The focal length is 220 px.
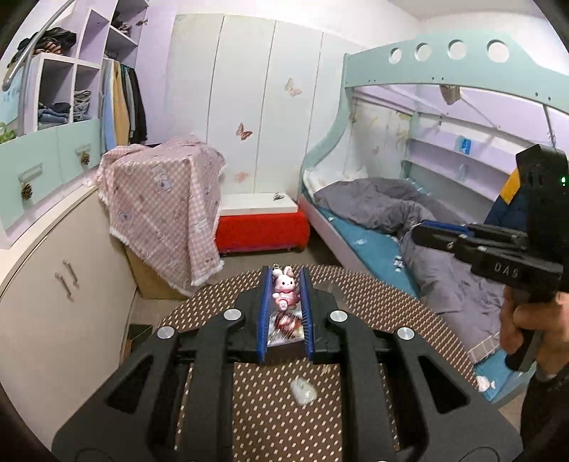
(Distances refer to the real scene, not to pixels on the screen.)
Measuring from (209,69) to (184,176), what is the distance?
0.965 m

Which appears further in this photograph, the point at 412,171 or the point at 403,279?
the point at 412,171

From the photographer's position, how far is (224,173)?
1637mm

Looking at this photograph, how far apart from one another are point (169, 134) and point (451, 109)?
7.836ft

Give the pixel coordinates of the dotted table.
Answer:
(270,409)

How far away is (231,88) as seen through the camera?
1.354m

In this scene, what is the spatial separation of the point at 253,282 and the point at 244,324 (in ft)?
1.195

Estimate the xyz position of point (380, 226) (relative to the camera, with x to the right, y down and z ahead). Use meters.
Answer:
(0.579, 0.042, 1.253)

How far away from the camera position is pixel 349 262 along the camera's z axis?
1.152 meters

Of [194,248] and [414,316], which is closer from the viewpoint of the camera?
[414,316]

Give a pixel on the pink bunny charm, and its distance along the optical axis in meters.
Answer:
(283, 288), 0.125 meters

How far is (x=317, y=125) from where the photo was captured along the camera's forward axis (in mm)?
1664

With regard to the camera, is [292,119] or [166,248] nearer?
[166,248]

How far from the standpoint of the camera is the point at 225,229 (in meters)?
1.461

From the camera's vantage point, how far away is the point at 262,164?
5.556ft

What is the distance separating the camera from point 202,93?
130.8cm

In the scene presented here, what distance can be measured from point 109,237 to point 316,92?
1.707 metres

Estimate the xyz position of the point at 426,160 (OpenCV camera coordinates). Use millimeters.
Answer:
(1372, -582, 1766)

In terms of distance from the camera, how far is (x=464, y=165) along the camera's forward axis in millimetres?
1335
